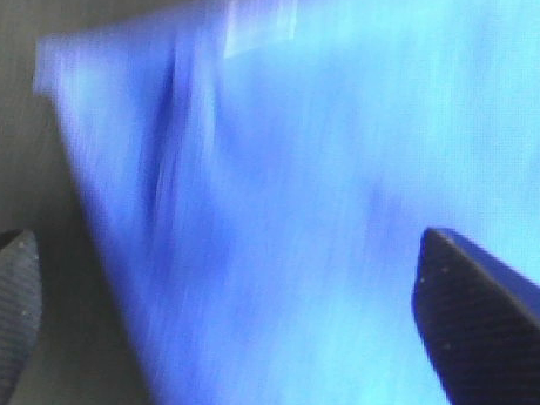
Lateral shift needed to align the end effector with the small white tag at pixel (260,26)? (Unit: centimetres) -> Right by 1.2 centimetres.
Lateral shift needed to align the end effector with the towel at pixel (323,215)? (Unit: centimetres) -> Right by 3.1 centimetres.
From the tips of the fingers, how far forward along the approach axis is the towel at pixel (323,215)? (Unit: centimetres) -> About 5.6 centimetres.
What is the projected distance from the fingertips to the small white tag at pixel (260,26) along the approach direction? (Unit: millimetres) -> About 86 millimetres.
